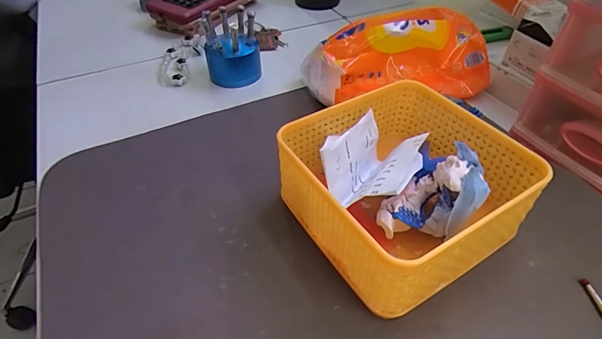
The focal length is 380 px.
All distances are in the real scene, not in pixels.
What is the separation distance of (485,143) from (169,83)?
321mm

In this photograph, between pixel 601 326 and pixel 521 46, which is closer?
pixel 601 326

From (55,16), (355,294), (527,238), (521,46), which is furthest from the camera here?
(55,16)

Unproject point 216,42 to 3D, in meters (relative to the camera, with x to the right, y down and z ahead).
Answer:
(-0.088, -0.133, 0.402)

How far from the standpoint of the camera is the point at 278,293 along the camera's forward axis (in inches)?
9.51

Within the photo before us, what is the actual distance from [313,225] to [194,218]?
91mm

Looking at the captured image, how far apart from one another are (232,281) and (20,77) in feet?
2.247

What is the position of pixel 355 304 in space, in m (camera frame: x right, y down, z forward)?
(0.034, 0.084, 0.238)

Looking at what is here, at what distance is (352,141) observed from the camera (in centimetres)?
26.8

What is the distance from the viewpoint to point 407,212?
0.801 ft

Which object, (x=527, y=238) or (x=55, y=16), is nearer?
(x=527, y=238)

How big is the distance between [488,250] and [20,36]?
0.765m

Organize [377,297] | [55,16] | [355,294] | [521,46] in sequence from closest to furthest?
[377,297] → [355,294] → [521,46] → [55,16]

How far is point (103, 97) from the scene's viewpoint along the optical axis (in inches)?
16.91

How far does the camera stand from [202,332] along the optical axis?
0.732 ft

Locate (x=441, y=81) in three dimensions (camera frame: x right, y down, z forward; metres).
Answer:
(0.141, -0.088, 0.383)

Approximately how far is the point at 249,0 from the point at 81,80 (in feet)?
0.865

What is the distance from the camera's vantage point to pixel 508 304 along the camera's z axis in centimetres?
23.6

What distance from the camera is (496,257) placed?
10.14 inches

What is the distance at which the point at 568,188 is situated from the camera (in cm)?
30.4

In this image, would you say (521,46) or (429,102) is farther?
(521,46)

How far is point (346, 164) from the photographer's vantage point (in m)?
0.268

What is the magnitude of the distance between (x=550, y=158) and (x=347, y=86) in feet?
0.600
